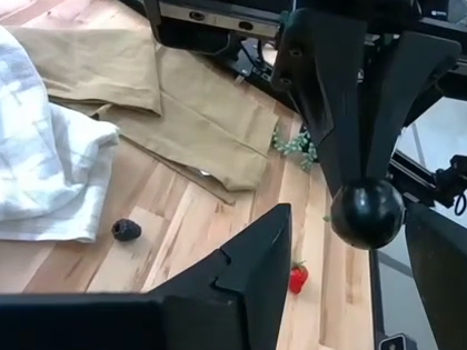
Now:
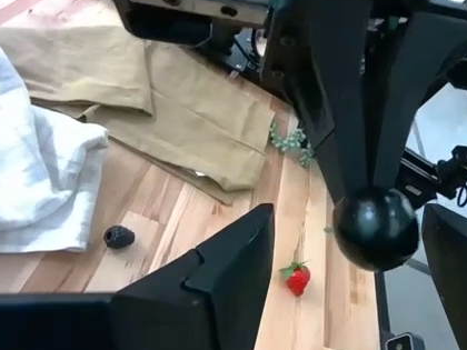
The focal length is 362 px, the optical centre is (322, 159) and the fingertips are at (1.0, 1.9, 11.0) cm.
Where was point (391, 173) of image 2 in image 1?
[382, 167]
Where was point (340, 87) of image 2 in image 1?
[340, 93]
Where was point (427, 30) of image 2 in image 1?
[415, 46]
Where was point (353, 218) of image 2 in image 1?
[348, 202]
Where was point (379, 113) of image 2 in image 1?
[374, 115]
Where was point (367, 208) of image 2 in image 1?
[360, 195]
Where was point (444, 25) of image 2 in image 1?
[429, 42]
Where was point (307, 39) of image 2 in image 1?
[312, 51]
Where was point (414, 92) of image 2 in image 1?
[404, 99]
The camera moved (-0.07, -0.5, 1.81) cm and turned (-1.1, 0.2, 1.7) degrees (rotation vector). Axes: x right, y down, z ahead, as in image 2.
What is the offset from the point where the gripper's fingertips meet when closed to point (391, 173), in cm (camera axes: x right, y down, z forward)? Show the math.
In image 1: (382, 167)
Lens distortion: small
Corrected for the turn = (382, 167) rotated by (1.1, -0.2, -1.7) degrees = (381, 158)
Disparity in y = 158 - 173 = -15 px
Pixels from centre = 158 - 159 = -1 px
Depth = (focal length * move down - pixels from centre * move ahead) / disparity = (362 * (-0.5) - (-1) * 1.81) / (-15) = (-181 - (-1.81)) / (-15) = -179.19 / (-15) = 11.9 cm
Right of the camera = (x - centre x) * depth / focal length = (391 - 322) * 11.9 / 362 = 2.3 cm
Down from the camera = (y - centre y) * depth / focal length = (173 - 159) * 11.9 / 362 = 0.5 cm
From the fingertips = (right, down, depth) - fingertips = (2.3, 0.5, 11.9) - (1.0, 1.9, 11.0) = (1.3, -1.4, 0.9) cm
Is that point where the fingertips would close? maybe
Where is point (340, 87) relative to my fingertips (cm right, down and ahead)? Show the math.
In image 1: (340, 93)
Lens distortion: small
Corrected for the turn = (340, 93) rotated by (1.1, -0.2, -1.7) degrees = (337, 85)
Disparity in x = 337 - 340 = -3 px, too small to triangulate
Depth by eye ~ 11.7 cm
Right of the camera = (x - centre x) * depth / focal length = (340 - 322) * 11.7 / 362 = 0.6 cm
Down from the camera = (y - centre y) * depth / focal length = (87 - 159) * 11.7 / 362 = -2.3 cm
From the fingertips = (right, down, depth) - fingertips = (0.6, -2.3, 11.7) - (1.0, 1.9, 11.0) = (-0.4, -4.2, 0.7) cm
Is that point where the fingertips would close? no
